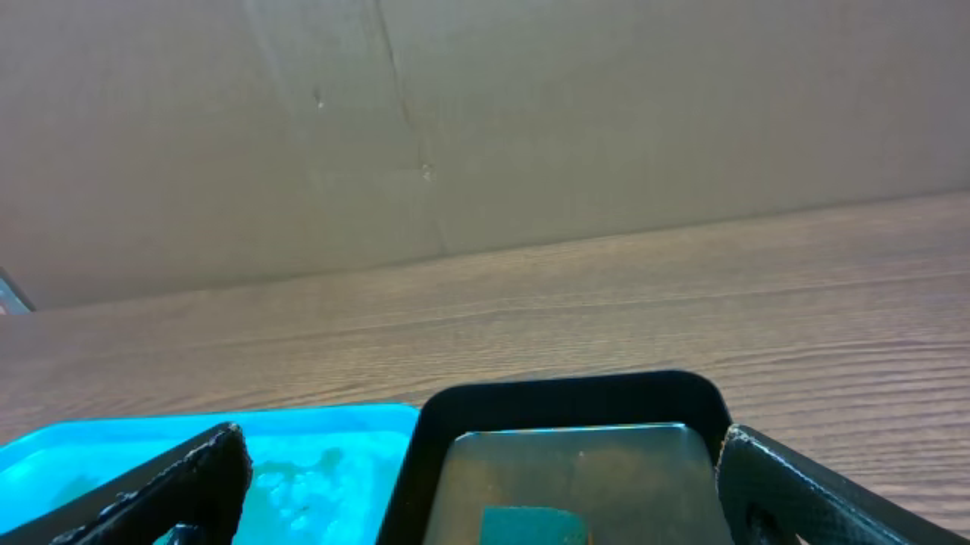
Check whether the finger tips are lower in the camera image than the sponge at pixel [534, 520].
no
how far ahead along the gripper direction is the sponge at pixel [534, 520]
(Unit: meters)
0.102
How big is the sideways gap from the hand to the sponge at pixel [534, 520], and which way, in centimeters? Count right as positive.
2.7
